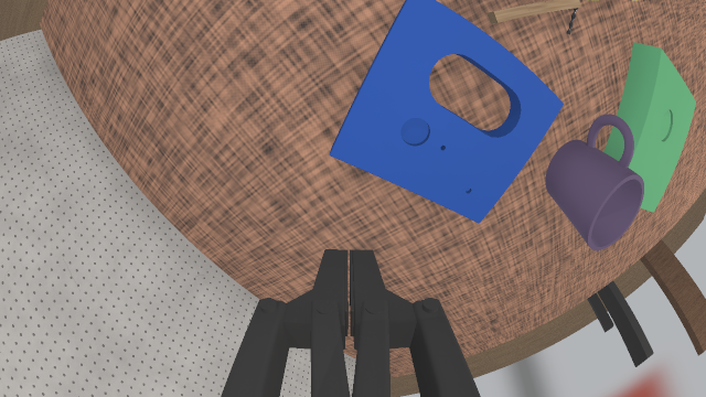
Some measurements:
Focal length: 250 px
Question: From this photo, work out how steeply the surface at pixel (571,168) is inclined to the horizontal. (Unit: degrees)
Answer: 87

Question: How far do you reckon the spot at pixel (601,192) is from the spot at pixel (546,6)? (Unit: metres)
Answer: 0.153

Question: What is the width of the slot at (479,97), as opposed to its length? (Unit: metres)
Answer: 0.043

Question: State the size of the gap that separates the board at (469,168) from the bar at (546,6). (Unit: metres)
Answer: 0.015

